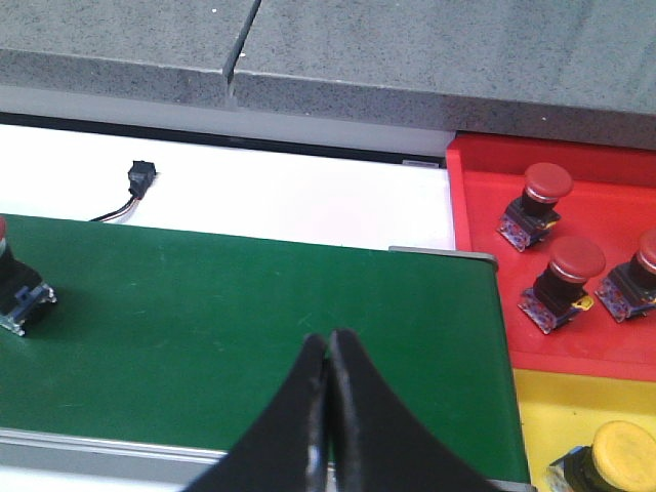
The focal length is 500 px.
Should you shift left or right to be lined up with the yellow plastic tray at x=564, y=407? Looks like right.
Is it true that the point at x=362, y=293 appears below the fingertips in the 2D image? No.
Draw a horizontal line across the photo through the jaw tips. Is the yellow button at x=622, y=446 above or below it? The yellow button at x=622, y=446 appears below the jaw tips in the photo.
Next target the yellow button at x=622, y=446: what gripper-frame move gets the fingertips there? Approximately 15.6 cm to the right, 13.1 cm down and 11.8 cm forward.
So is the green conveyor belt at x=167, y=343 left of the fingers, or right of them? My answer: left.
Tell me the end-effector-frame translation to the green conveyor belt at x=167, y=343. The fingertips will meet the green conveyor belt at x=167, y=343 after a gripper-frame move of 10.0 cm to the left, 9.9 cm down and 16.6 cm forward.
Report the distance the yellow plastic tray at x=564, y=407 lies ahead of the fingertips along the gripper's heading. Roughly 19.9 cm ahead of the tips.
